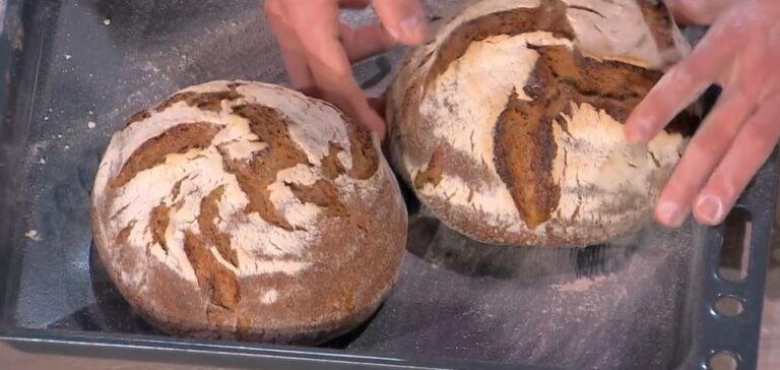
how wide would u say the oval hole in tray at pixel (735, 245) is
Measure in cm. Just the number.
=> 1.7
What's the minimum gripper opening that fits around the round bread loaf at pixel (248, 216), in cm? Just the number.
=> 18.0
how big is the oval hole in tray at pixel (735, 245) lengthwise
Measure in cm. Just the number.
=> 4.6
